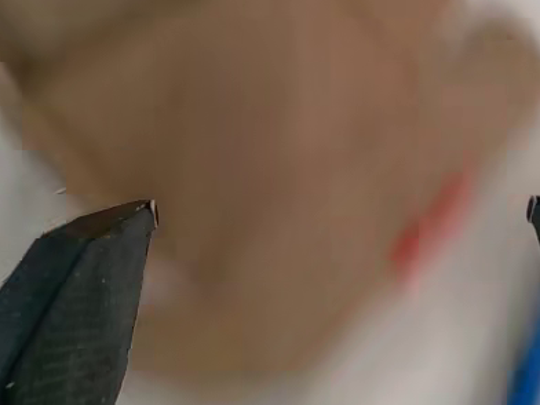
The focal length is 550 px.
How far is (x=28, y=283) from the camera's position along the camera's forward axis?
70 millimetres

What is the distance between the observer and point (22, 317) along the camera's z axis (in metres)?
0.065

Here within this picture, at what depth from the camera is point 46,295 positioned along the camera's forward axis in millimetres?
67

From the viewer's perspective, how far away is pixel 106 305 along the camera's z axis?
8.2 centimetres

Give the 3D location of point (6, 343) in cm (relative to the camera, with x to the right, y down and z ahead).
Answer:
(-2.8, 1.5, 6.2)

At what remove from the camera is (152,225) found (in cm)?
10.4

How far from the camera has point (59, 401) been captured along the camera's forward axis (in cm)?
6.7

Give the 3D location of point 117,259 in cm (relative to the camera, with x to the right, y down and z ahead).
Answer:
(-2.3, 0.9, 8.7)

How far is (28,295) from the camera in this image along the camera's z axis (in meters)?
0.067

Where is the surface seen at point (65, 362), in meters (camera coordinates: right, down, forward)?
(-0.024, 0.019, 0.068)

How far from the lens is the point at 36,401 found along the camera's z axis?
0.063m

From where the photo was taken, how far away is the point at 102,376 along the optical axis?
0.080 m
